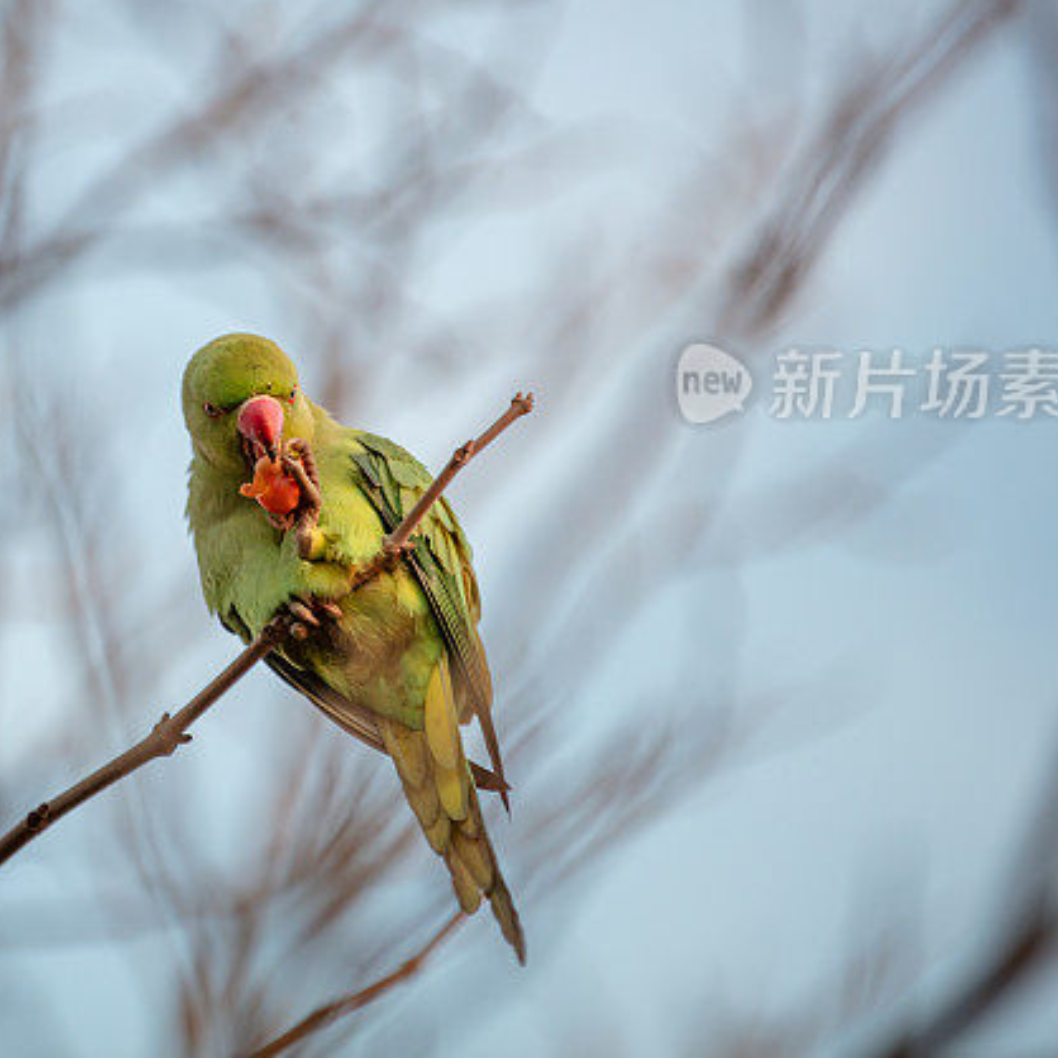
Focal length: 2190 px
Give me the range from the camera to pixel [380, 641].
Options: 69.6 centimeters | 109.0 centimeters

109.0 centimeters

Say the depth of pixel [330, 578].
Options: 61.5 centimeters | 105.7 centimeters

105.7 centimeters

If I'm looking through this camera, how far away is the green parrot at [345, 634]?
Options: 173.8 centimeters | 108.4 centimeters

108.4 centimeters

